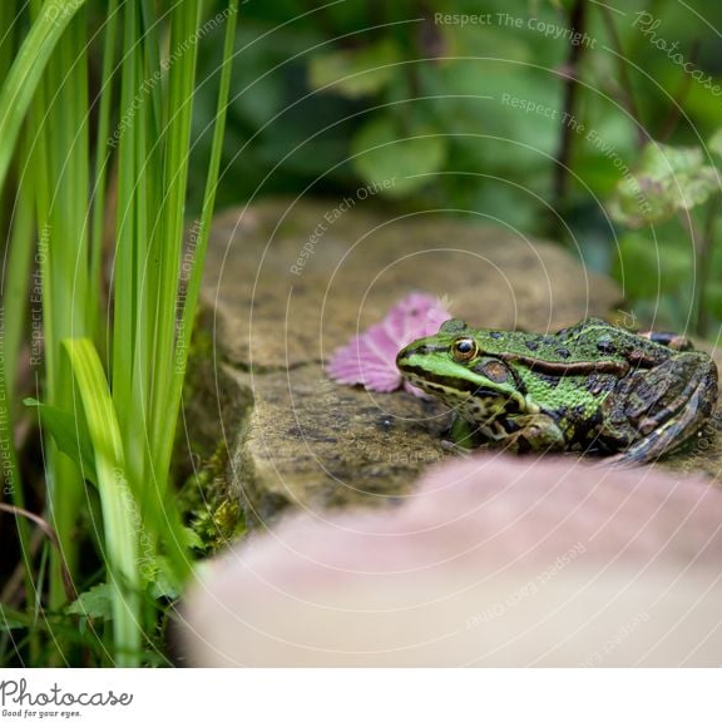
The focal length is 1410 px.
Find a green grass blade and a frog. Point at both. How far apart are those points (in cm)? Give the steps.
Green grass blade: pixel (112, 498), depth: about 30.2 cm
Frog: pixel (565, 387), depth: about 32.6 cm
Offset across the image: about 10.2 cm
Depth offset = 32.6 - 30.2 = 2.4 cm
Total distance = sqrt(offset across the image^2 + depth offset^2) = sqrt(10.2^2 + 2.4^2) = 10.5 cm
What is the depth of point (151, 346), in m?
0.320
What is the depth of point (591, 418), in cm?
32.3
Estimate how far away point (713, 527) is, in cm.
30.7
